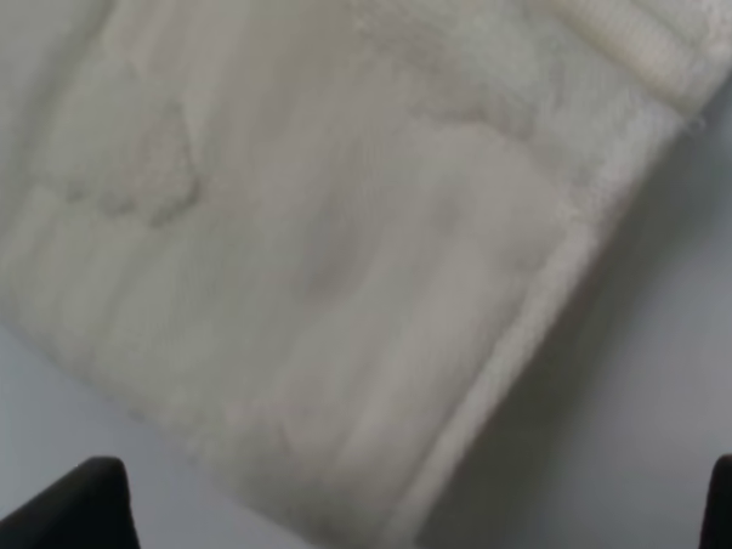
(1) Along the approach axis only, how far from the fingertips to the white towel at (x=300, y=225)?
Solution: Around 34mm
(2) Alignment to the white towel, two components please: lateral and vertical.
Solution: 21mm to the left, 34mm up
